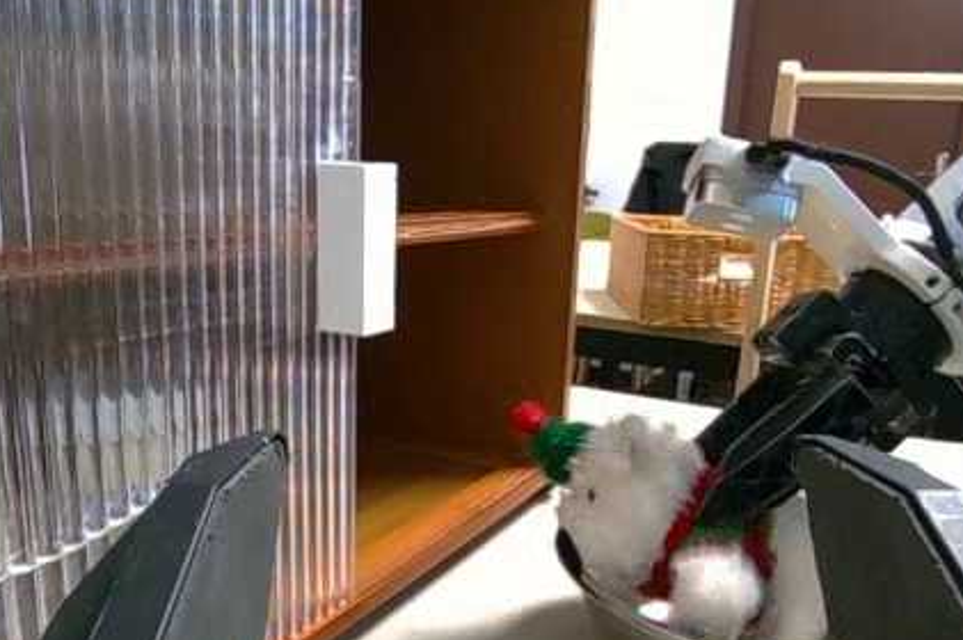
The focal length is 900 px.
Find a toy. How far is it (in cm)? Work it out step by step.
Position in the image: (634, 483)
Endpoints: (634, 593), (704, 459)
Size in pixels = sqrt((704 - 634)**2 + (593 - 459)**2) = 151 px
True size ~ 5.9 cm
Distance from the camera = focal length * true size / size in pixels = 900 * 5.9 / 151 = 35.2 cm
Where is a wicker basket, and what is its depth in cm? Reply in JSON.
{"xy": [680, 277], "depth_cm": 112.9}
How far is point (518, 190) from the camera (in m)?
0.527
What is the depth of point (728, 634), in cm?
32.4
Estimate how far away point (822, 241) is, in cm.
38.2
